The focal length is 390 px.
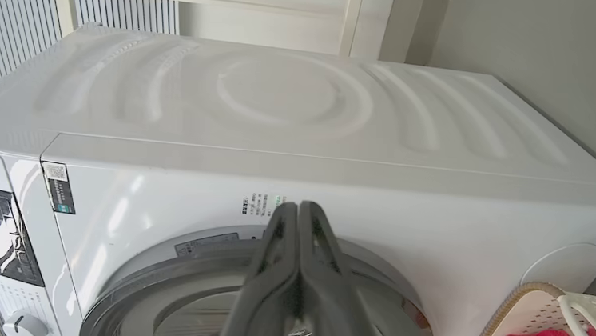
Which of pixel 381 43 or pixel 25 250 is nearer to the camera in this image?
pixel 25 250

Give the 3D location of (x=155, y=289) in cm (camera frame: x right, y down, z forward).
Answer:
(-16.2, 13.9, 43.7)

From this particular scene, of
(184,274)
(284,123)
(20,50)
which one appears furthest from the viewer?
(20,50)

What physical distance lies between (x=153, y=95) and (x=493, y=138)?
18.56 inches

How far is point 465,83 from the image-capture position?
75.3 centimetres

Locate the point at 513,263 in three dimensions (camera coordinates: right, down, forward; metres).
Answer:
(0.275, 0.122, 0.500)

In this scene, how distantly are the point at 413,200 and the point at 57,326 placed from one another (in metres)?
0.51

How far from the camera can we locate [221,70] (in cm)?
64.4

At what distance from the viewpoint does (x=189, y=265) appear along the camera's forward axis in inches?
16.42

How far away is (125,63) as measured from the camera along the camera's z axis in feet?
2.02

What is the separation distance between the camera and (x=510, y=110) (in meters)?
0.66

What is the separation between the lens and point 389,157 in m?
0.47

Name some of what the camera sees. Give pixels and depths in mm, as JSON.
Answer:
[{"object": "whole machine", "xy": [287, 135], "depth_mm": 479}]

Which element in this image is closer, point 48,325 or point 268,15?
point 48,325

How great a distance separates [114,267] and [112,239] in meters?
0.04

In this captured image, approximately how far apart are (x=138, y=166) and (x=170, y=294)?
16.2 cm

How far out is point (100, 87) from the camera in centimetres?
53.3

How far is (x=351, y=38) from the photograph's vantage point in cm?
135.0
